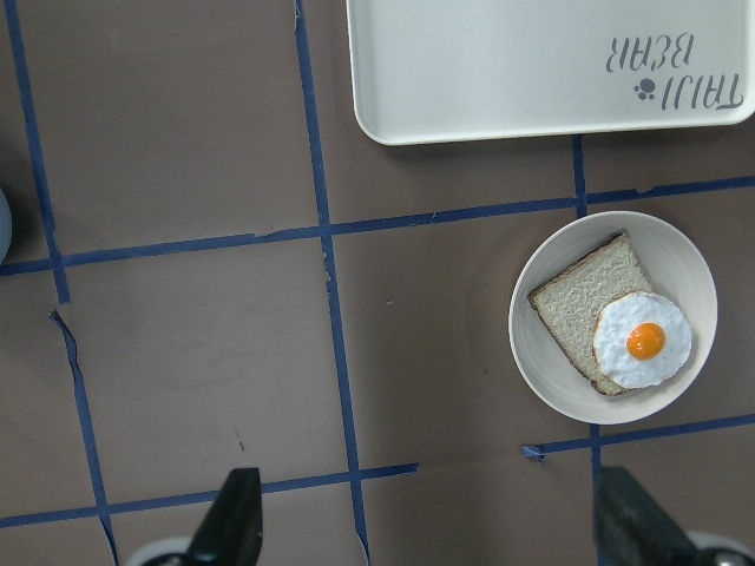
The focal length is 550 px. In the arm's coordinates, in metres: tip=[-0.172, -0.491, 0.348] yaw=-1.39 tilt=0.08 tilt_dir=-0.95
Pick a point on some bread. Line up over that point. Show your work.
Bread: at (570, 301)
Spot straight below the gripper: (369, 317)
Gap right in the image: about 0.185 m
Gap up in the image: about 0.011 m
Image right, in the arm's axes = (cos(yaw), sin(yaw)) = (cos(-1.39), sin(-1.39)) = (0.180, -0.984)
Image up, in the arm's axes = (-sin(yaw), cos(yaw)) = (0.984, 0.180)
Move = gap right * image right + gap up * image up = 0.185 * (0.180, -0.984) + 0.011 * (0.984, 0.180) = (0.044, -0.180) m
Target = tip + move = (-0.172, -0.491) + (0.044, -0.180) = (-0.128, -0.671) m
Distance to move = sqrt(0.044^2 + (-0.180)^2) = 0.185 m
Already lined up (within 0.02 m)? 0.185 >= 0.02, so no
